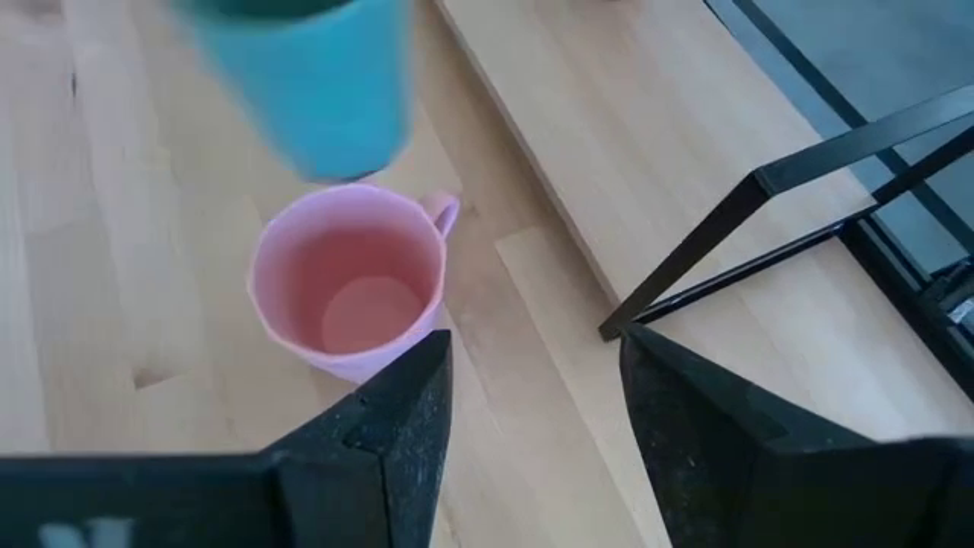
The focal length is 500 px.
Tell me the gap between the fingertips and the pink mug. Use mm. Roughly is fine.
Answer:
207 millimetres
